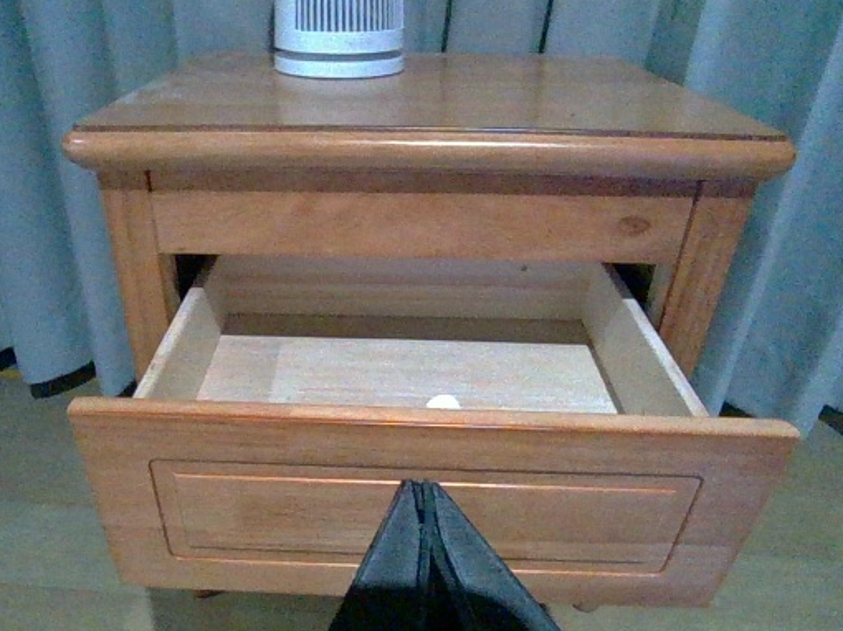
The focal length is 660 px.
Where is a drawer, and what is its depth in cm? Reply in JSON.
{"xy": [306, 384], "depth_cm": 54.4}
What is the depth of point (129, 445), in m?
0.351
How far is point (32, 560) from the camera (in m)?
0.744
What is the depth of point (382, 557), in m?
0.080
